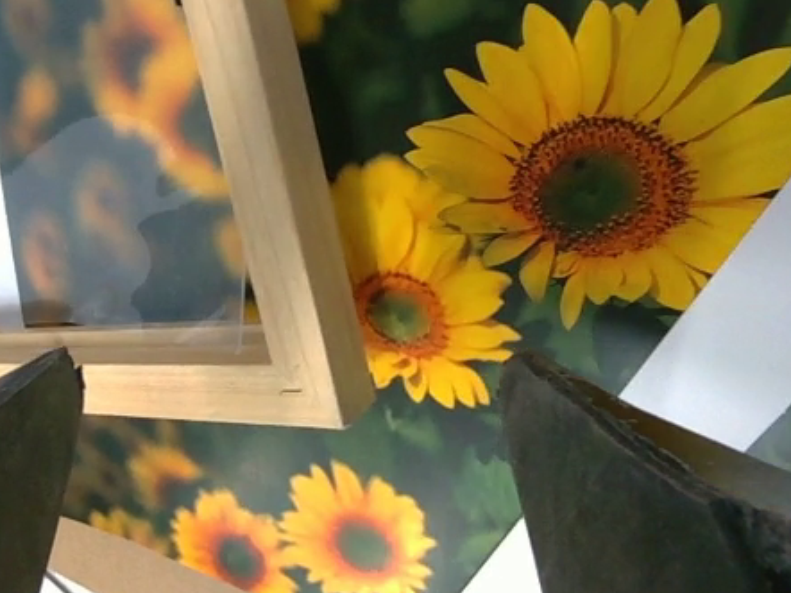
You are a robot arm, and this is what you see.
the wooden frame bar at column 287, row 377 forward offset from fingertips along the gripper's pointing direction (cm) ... 1
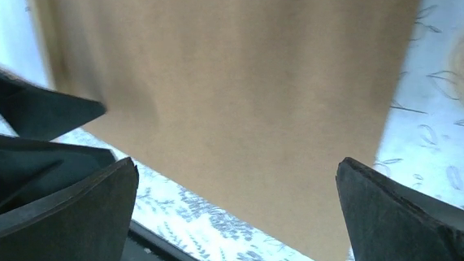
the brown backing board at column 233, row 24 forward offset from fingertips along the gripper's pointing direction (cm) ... 9
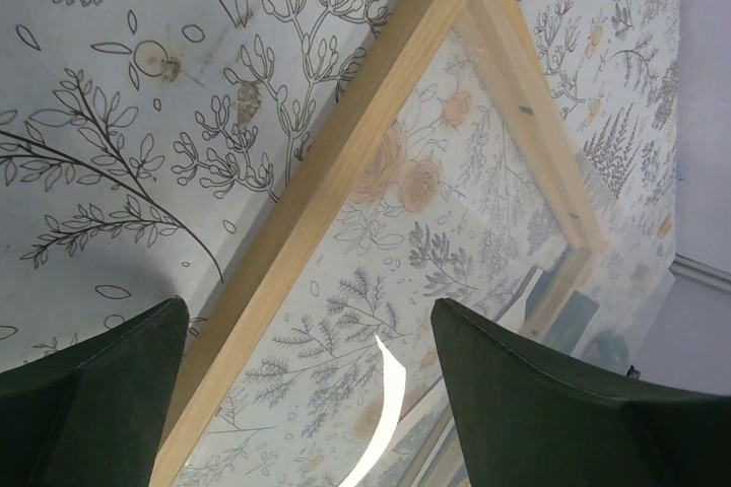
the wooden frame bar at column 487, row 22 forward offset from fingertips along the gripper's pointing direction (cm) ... 11
